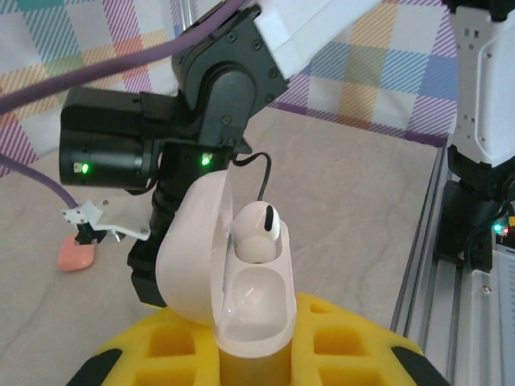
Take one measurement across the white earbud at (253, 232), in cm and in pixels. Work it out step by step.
Physical size: about 1.5 cm
Endpoints: (232, 232), (279, 232)
Size in the image = 279 - 232 = 47 px
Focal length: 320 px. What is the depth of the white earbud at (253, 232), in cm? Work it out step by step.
Depth = focal length * physical size / size in the image = 320 * 1.5 / 47 = 10.2 cm
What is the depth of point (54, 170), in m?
0.61
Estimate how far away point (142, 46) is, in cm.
81.4
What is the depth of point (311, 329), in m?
0.07
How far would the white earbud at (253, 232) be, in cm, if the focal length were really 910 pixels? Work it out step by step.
Depth = focal length * physical size / size in the image = 910 * 1.5 / 47 = 29.0 cm
